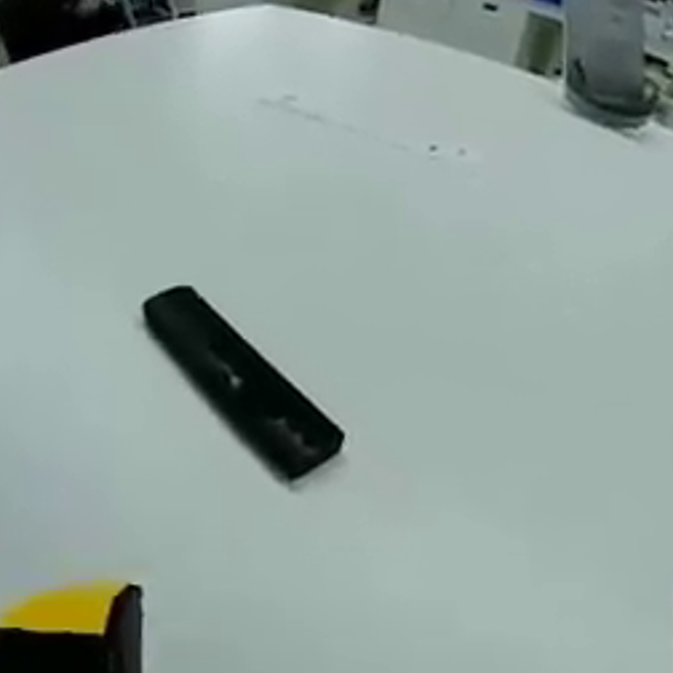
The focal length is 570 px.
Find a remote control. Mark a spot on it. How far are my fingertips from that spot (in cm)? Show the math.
Where the fingertips would meet: at (454, 573), depth ≈ 12.8 cm
Remote control: at (244, 380), depth ≈ 29.4 cm
Ahead = object depth - fingertip depth = 29.4 - 12.8 = 16.6 cm
Right of the fingertips ≈ -9.9 cm
Down from the fingertips ≈ -3.5 cm
Straight-line distance = √(ahead² + right² + down²) = √(16.6² + (-9.9)² + (-3.5)²) = 19.6 cm
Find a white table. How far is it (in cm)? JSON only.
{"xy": [575, 503], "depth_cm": 29.3}
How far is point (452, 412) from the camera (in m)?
0.326
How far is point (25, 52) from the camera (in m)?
1.649
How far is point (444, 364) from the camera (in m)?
0.354
